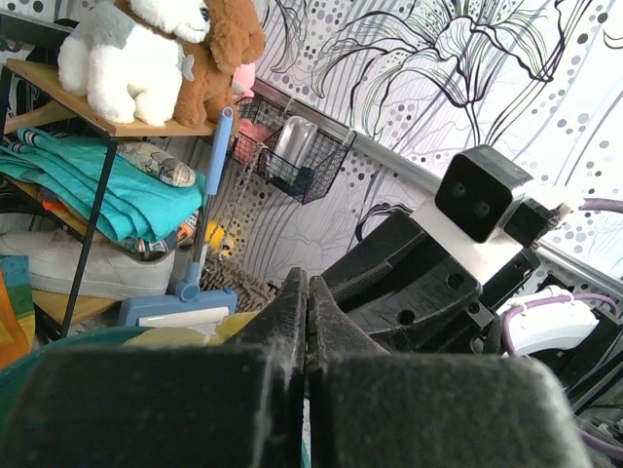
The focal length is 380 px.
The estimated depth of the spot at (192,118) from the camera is 58.8 centimetres.
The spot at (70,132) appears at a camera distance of 64.1 centimetres.
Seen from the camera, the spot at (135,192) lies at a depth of 56.5 centimetres.
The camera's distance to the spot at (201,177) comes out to 71.9 centimetres.
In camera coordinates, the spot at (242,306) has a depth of 84.0 centimetres.
